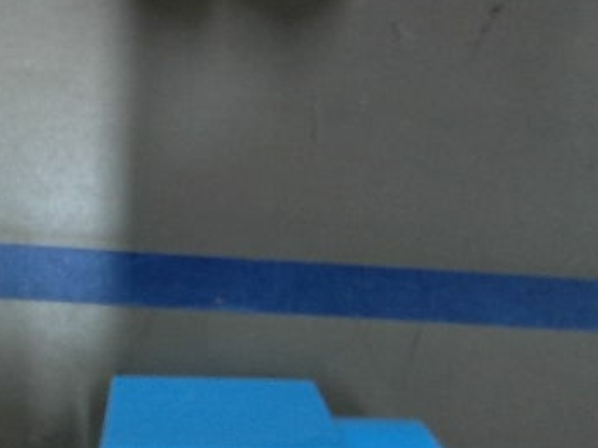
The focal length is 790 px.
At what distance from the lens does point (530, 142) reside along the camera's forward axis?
0.480 feet

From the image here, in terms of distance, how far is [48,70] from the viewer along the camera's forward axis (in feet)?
0.43

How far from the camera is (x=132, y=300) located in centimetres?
14.0

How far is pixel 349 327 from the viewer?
14.7 cm

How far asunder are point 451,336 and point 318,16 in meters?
0.06

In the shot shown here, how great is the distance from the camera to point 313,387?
14.1 cm

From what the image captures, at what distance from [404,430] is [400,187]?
4.2cm

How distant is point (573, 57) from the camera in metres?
0.14

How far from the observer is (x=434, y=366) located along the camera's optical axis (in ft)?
0.49

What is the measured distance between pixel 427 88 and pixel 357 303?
4.0cm

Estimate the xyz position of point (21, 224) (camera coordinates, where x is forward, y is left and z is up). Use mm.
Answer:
(135, 49, 0)

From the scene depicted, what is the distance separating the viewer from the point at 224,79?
13.6cm

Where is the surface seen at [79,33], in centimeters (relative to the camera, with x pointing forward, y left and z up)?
(13.1, 3.7, 3.2)

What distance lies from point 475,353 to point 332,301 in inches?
1.14

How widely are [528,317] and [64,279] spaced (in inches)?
3.37

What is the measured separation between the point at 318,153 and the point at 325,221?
0.01m

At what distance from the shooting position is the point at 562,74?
0.14 m

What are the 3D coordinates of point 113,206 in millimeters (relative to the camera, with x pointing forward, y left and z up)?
(137, 33, 3)
